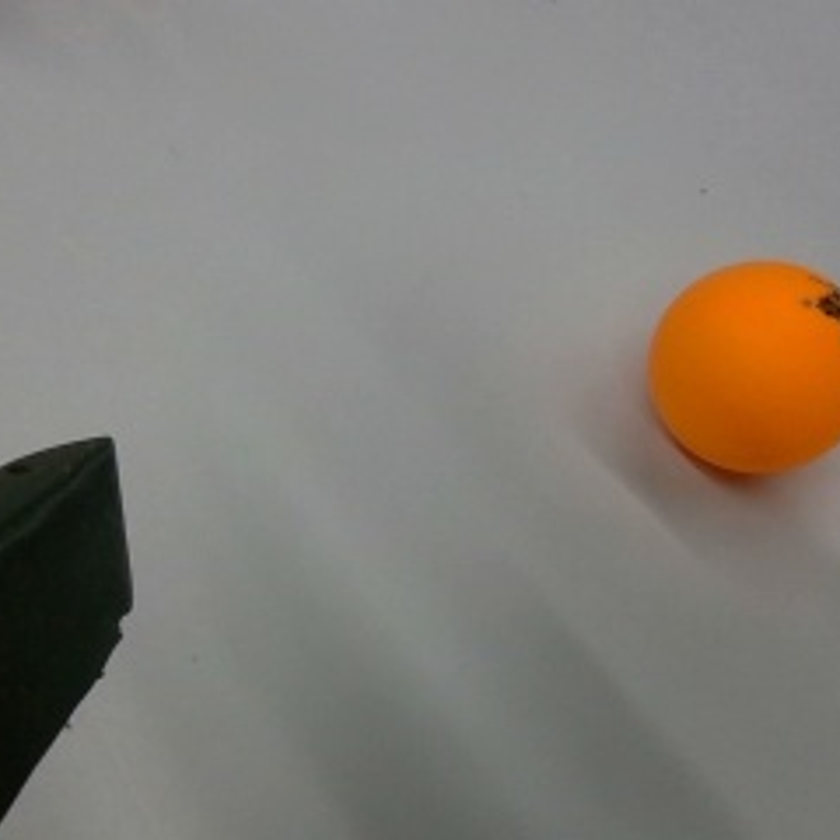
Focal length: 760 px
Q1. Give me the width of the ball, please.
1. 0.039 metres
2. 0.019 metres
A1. 1

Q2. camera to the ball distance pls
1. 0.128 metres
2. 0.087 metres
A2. 1

